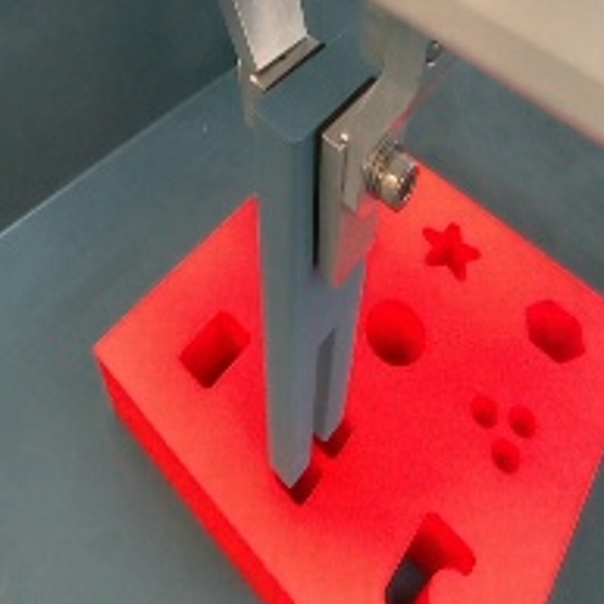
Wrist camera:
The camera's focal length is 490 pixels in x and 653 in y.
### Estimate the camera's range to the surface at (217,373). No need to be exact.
The surface at (217,373) is at a depth of 30 cm.

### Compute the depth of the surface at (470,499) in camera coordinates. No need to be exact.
From the lens, the surface at (470,499) is about 23 cm away.

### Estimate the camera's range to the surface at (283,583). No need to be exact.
From the lens, the surface at (283,583) is about 21 cm away.

